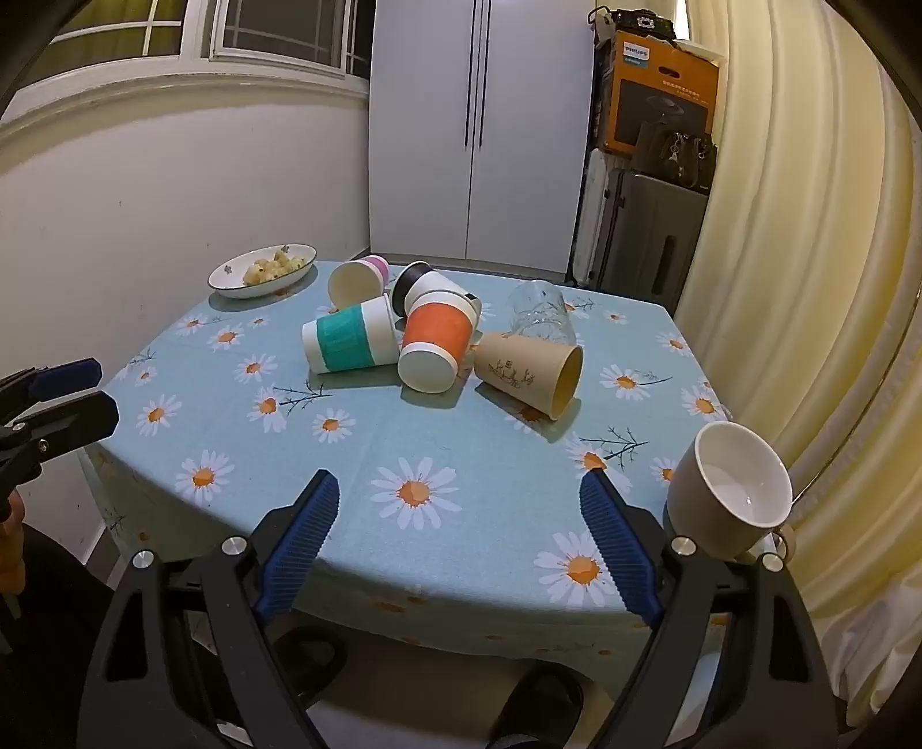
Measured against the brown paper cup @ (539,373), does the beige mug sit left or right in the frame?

Right

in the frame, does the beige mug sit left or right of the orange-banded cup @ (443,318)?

Right

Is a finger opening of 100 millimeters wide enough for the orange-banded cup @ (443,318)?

Yes

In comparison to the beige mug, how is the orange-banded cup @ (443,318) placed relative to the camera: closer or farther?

Farther

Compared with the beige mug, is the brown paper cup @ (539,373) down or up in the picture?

Up

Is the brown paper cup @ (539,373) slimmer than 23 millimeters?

No

